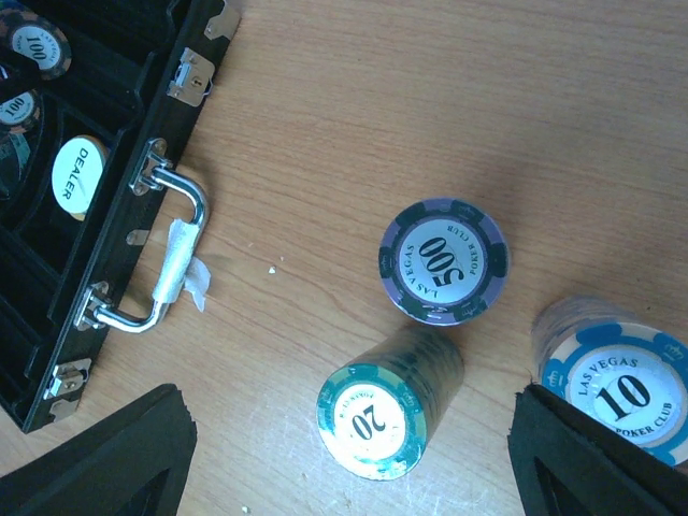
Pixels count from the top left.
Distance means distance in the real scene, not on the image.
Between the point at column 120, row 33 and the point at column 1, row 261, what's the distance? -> 196 millimetres
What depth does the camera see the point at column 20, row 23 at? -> 273 millimetres
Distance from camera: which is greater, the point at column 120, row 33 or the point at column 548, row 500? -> The point at column 120, row 33
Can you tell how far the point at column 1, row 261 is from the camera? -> 319 millimetres
